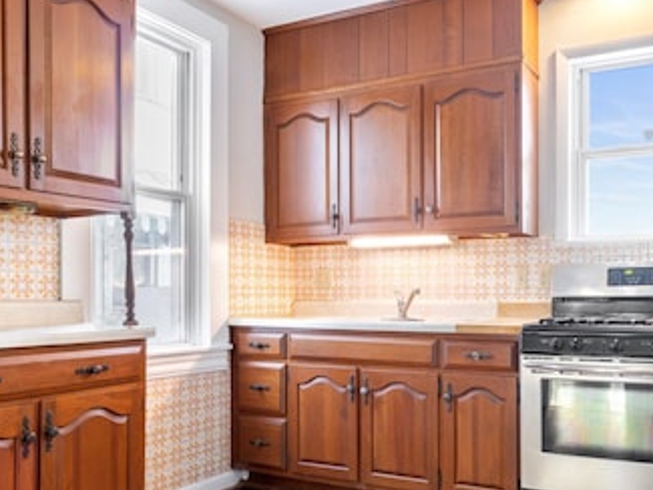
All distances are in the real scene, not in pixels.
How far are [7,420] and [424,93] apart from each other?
2.51 m

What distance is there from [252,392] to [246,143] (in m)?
1.45

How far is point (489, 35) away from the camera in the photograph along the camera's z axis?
343cm

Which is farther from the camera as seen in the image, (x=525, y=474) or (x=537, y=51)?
(x=537, y=51)

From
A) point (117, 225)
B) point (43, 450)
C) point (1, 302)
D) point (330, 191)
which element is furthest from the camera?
point (330, 191)

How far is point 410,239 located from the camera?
375cm

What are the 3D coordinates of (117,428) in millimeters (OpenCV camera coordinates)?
(-777, 696, 2537)

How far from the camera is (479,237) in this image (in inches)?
143

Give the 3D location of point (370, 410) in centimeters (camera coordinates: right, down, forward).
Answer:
(23, 83, 326)

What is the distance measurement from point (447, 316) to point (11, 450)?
229 cm

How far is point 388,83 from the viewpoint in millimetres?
3724

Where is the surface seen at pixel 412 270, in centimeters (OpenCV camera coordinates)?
(52, 15, 388)

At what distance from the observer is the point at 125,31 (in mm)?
2773

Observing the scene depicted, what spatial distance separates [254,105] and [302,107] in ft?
0.96

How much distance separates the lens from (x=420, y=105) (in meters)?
3.61

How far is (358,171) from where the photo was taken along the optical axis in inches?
149

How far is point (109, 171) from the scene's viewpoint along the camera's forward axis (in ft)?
8.75

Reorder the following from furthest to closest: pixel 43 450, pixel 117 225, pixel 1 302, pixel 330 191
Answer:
pixel 330 191 > pixel 117 225 > pixel 1 302 > pixel 43 450

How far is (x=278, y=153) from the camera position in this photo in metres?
4.09

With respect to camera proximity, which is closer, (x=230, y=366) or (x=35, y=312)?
(x=35, y=312)

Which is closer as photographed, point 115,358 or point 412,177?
point 115,358

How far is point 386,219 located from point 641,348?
1562 millimetres

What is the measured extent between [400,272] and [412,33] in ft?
4.34
